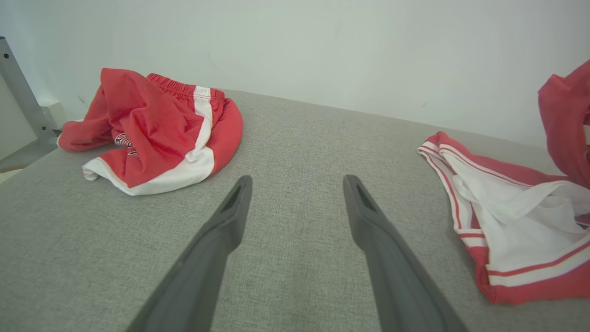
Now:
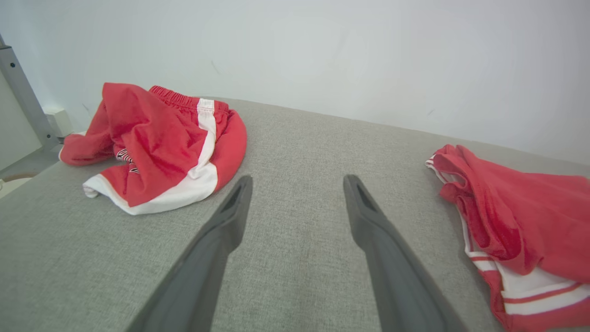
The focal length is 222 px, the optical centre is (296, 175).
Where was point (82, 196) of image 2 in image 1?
[81, 179]
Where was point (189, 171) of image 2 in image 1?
[186, 155]
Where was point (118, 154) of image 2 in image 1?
[116, 138]
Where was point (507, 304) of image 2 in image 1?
[491, 276]
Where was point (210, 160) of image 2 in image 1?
[207, 145]
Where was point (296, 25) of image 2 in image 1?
[291, 16]
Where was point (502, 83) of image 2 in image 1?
[494, 75]
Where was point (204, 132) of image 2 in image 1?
[201, 118]
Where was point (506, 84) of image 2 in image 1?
[498, 76]
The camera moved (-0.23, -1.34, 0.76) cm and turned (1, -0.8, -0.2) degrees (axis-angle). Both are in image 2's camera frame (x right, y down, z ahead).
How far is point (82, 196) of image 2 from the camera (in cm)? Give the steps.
Same point in image 1: (81, 179)
Lens distortion: too large to triangulate
Estimated depth ≈ 20.9 cm
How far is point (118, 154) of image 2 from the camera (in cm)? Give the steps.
Same point in image 1: (116, 138)
Lens distortion: too large to triangulate
Estimated depth ≈ 21.9 cm
